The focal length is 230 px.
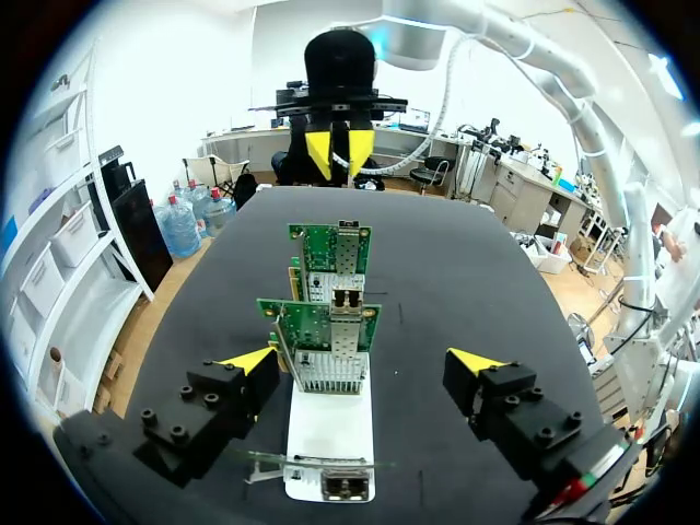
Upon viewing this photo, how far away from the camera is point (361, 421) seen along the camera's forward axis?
18.9 centimetres

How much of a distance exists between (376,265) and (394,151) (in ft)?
8.153

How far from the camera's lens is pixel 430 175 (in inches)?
73.08

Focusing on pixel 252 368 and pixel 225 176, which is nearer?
pixel 252 368

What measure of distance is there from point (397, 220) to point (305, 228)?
1.161 ft

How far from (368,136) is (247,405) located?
21.6 cm

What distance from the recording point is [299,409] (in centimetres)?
19.1

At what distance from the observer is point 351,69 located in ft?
0.541

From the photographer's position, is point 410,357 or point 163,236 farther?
point 163,236

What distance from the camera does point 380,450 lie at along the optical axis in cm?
17.0

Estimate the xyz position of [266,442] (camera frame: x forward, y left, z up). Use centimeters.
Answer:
(16.2, 9.2, -17.0)

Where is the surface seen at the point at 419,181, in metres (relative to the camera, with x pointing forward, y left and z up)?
(1.891, -0.520, 0.765)

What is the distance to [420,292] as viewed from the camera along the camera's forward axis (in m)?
0.338

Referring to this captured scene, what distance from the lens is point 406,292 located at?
1.099 feet

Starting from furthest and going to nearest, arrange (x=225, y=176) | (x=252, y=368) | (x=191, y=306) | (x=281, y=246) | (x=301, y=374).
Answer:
(x=225, y=176)
(x=281, y=246)
(x=191, y=306)
(x=301, y=374)
(x=252, y=368)

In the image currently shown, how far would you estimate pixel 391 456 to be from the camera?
0.539 feet

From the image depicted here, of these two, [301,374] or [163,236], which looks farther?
[163,236]

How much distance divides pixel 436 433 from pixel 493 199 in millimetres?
2163

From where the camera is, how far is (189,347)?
0.730 ft

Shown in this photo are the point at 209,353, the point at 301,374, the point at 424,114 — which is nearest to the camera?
the point at 301,374

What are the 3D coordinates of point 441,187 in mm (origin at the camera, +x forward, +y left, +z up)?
(2737, -1047, 1038)

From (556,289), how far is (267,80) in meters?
3.924

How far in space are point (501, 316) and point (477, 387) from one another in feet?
0.978
